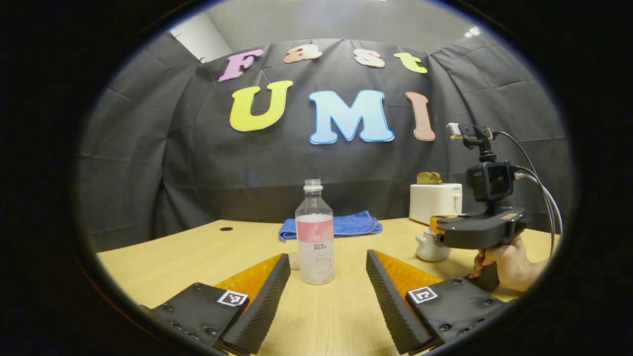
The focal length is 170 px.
I need the actual distance from the white teapot at (x=431, y=248) to point (x=444, y=154), not the on-screen one. Tell me briefly.
About 66.0cm apart.
Check whether the white teapot at (x=431, y=248) lies at a greater depth than point (x=318, y=298).
yes
What depth would a depth sensor at the camera report for point (x=240, y=251)? Tell me briefly.
About 37.9cm.
What's the camera depth reading for point (x=300, y=198)? Tell me briefly.
Close to 67.1cm.
